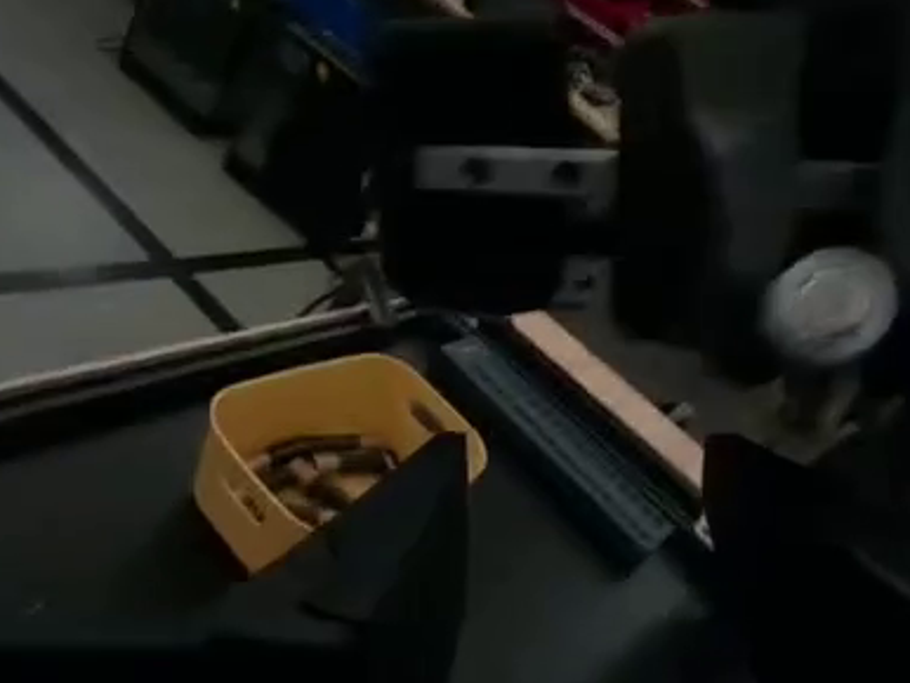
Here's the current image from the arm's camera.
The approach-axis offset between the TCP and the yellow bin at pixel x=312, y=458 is 300 mm.
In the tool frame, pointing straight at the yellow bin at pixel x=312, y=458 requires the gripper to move down.
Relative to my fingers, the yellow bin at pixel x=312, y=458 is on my left.
